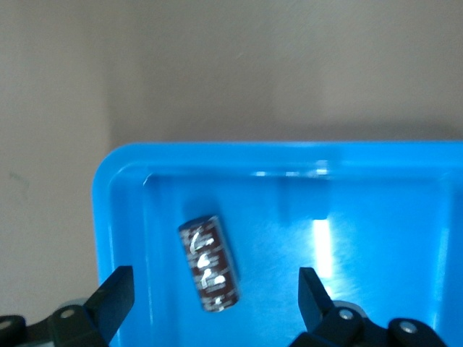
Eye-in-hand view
[request] will need to grip the dark brown capacitor at column 209, row 262, how wide is it
Answer in cm. Return JSON.
[reply] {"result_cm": 3.0}
[request] Estimate the actual length of the dark brown capacitor at column 209, row 262. Answer in cm. Return JSON.
[reply] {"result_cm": 6.8}
[request] Need depth of the dark brown capacitor at column 209, row 262 from the camera. Answer in cm. Return JSON.
[reply] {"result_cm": 19.6}
